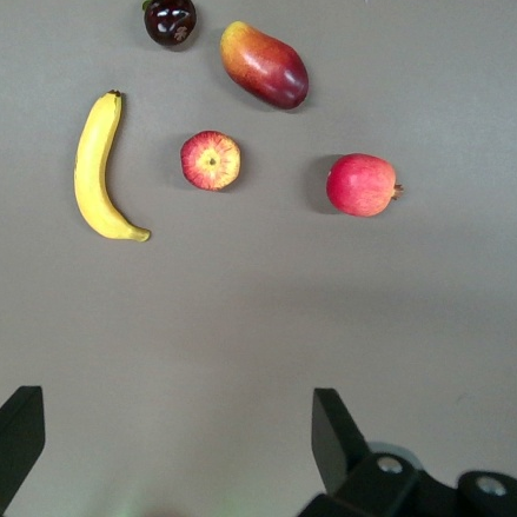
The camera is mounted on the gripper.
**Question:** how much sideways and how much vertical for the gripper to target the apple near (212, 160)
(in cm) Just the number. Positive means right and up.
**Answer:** (+2, +12)

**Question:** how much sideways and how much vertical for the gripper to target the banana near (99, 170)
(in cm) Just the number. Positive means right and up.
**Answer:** (-12, +11)

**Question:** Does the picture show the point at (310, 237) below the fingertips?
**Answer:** No

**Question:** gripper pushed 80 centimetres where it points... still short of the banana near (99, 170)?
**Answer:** No

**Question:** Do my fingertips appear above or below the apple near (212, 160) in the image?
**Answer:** Below

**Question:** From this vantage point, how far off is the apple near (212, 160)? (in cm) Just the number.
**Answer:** 53

